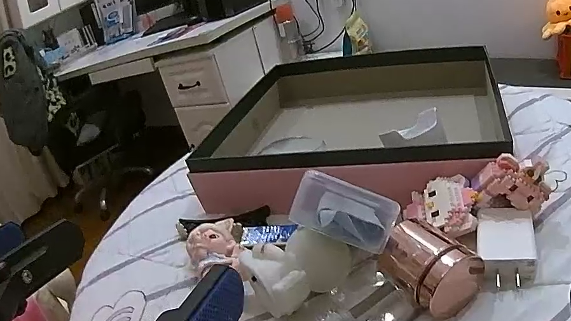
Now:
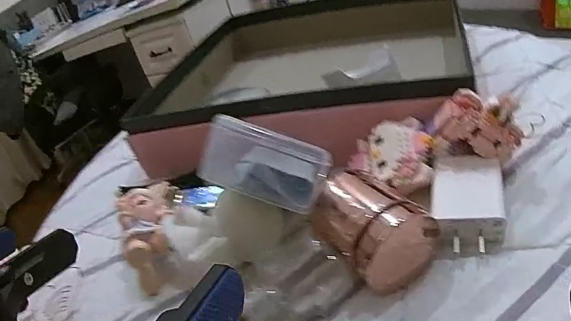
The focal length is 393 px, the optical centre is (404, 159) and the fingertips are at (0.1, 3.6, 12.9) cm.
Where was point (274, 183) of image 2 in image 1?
[352, 228]
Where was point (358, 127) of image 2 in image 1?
[412, 181]
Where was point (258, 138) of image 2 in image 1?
[338, 189]
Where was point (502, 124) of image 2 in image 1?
[535, 183]
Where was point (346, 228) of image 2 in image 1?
[408, 265]
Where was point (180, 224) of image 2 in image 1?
[260, 258]
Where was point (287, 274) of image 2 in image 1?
[356, 302]
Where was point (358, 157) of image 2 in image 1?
[413, 207]
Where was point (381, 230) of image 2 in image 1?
[442, 269]
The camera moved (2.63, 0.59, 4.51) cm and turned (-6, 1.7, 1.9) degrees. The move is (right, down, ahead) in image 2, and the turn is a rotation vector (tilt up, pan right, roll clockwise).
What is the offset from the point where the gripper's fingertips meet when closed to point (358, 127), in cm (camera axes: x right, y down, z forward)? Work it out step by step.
Match in image 1: (412, 181)
Lens distortion: small
With the camera's turn undone = (412, 181) rotated by (6, -1.7, -1.9) degrees = (400, 140)
Disparity in x = 400 - 358 = 42 px
Pixels from centre = 400 - 404 = -4 px
Depth = (focal length × move right - pixels from centre × move ahead) / disparity = (393 × 2.63 - (-4) × 4.51) / 42 = (1033.59 - (-18.04)) / 42 = 1051.63 / 42 = 25.0 cm
Right of the camera = (x - centre x) × depth / focal length = (358 - 404) × 25.0 / 393 = -2.9 cm
Down from the camera = (y - centre y) × depth / focal length = (127 - 159) × 25.0 / 393 = -2.0 cm
Offset = (right, down, depth) - fingertips = (-2.9, -2.0, 25.0) - (0.1, 3.6, 12.9) = (-3.0, -5.6, 12.1) cm
Would the fingertips close on that exact spot? no
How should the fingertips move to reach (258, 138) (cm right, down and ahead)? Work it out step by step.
Match in image 1: (338, 189)
Lens distortion: too large to triangulate
Estimated depth ≈ 17.2 cm
Right of the camera ≈ -6.7 cm
Down from the camera ≈ -0.9 cm
Offset = (right, down, depth) - fingertips = (-6.7, -0.9, 17.2) - (0.1, 3.6, 12.9) = (-6.8, -4.5, 4.3) cm
Would the fingertips close on that exact spot? no
